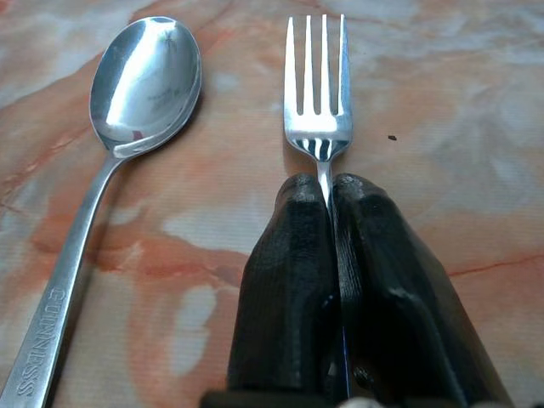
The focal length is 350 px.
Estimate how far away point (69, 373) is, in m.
0.083
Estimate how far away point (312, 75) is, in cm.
13.9
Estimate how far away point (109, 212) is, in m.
0.108
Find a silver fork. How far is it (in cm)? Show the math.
Pixel: (321, 135)
Edge pixels: (284, 115), (351, 115)
Size in pixels = 351 - 284 = 67 px
True size ≈ 2.5 cm
Depth = focal length * true size / size in pixels = 350 * 2.5 / 67 = 13.1 cm
